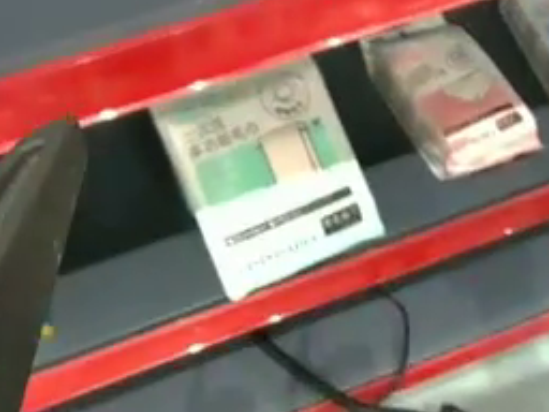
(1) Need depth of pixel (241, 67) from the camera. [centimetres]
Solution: 38.3 cm
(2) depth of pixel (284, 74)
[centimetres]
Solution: 69.2 cm
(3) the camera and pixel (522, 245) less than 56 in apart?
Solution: yes
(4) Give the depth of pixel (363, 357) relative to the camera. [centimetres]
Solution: 103.6 cm
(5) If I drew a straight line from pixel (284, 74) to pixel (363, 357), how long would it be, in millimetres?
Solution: 505 mm
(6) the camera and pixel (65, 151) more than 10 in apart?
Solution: no
